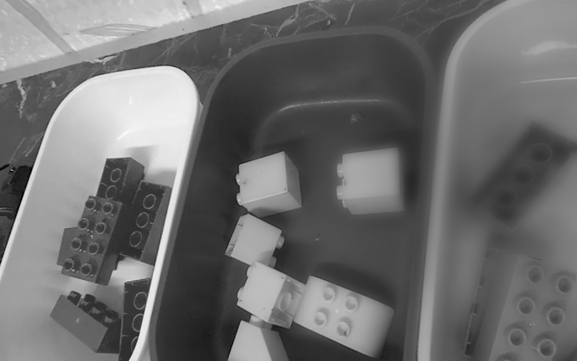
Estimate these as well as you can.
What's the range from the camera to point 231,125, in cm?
32.4 cm
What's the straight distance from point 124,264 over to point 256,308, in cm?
15.8 cm
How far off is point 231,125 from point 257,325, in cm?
14.7 cm
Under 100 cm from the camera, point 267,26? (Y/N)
Y
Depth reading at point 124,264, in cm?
35.8 cm
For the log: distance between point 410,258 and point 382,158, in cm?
6.6 cm
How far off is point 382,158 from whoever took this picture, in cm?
27.0 cm
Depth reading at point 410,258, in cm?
26.6 cm
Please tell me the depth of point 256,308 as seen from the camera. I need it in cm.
26.4 cm
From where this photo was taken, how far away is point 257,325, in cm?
26.3 cm
